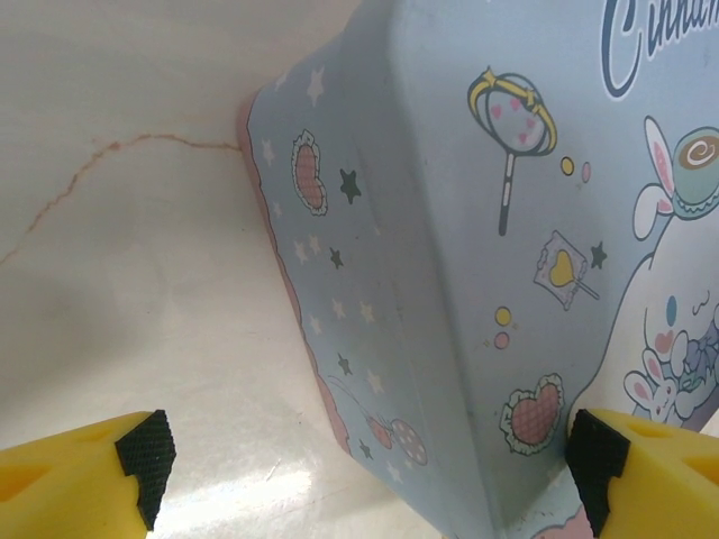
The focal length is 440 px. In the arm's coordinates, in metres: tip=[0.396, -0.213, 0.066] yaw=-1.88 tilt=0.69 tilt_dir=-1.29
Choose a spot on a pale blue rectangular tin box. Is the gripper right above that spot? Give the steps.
Pale blue rectangular tin box: at (472, 225)
Spot straight below the gripper: (274, 372)
Gap right in the picture ≈ 0.005 m
Gap up in the picture ≈ 0.044 m
Picture right, in the arm's axes = (cos(yaw), sin(yaw)) = (cos(-1.88), sin(-1.88)) = (-0.304, -0.953)
Picture up, in the arm's axes = (-sin(yaw), cos(yaw)) = (0.953, -0.304)
Move = gap right * picture right + gap up * picture up = 0.005 * (-0.304, -0.953) + 0.044 * (0.953, -0.304) = (0.040, -0.018) m
Goal = tip + move = (0.396, -0.213) + (0.040, -0.018) = (0.436, -0.231) m
Length of the move = sqrt(0.040^2 + (-0.018)^2) = 0.044 m
Lined up (within 0.02 m)? 0.044 >= 0.02, so no
